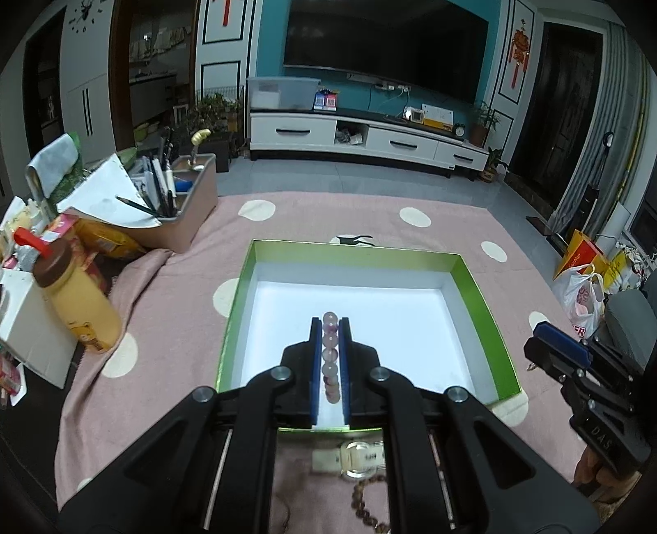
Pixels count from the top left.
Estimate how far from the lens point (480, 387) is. It's about 22.9 cm away.
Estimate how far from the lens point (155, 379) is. It's about 20.7 cm away.
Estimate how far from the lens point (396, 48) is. It's about 138.2 cm away.
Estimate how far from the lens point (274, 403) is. It's about 6.8 cm away.
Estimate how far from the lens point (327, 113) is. It's about 153.9 cm away.
